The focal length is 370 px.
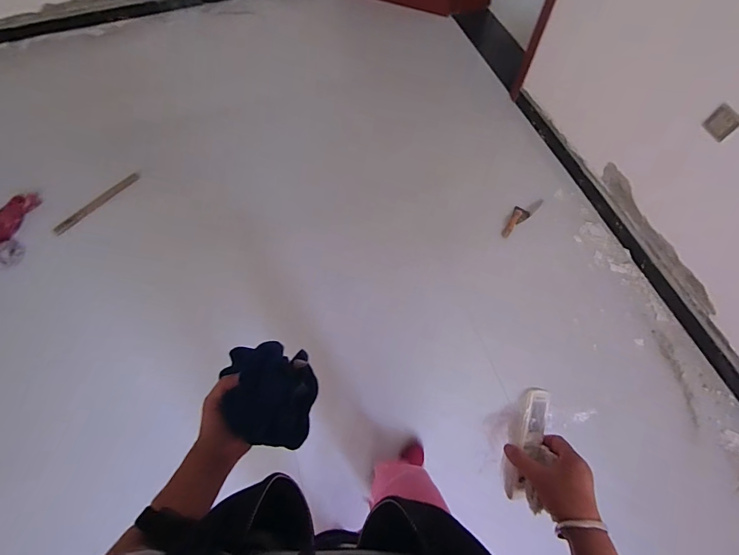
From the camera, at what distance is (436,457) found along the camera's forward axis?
139.4 centimetres

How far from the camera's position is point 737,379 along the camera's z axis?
1.379 metres

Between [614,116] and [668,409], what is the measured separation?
4.146 ft

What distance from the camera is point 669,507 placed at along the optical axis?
4.747 feet

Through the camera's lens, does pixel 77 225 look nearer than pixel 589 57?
No

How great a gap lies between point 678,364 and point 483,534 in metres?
1.048

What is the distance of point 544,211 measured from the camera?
1.823m

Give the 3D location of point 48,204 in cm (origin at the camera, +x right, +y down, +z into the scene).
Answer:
(-155.4, -35.0, 179.6)

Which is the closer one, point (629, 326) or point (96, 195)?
point (629, 326)

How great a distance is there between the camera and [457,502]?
1.261 metres

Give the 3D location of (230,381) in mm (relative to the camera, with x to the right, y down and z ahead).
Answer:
(-178, 133, 475)

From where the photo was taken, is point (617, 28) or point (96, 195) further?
point (96, 195)

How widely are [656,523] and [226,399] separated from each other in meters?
1.837

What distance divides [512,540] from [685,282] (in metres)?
1.201

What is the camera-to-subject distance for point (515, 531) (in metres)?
1.129

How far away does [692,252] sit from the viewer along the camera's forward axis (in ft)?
4.821

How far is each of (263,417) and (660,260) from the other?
5.827ft

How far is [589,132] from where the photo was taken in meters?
1.792

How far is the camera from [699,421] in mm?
1397

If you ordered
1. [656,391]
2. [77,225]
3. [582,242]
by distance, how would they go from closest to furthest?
[656,391] < [582,242] < [77,225]

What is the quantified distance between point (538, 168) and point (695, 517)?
1.816 meters

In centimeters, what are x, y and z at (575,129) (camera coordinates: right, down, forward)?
(102.4, -73.2, 184.7)

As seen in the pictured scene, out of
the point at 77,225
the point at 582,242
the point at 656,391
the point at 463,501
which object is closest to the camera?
the point at 463,501
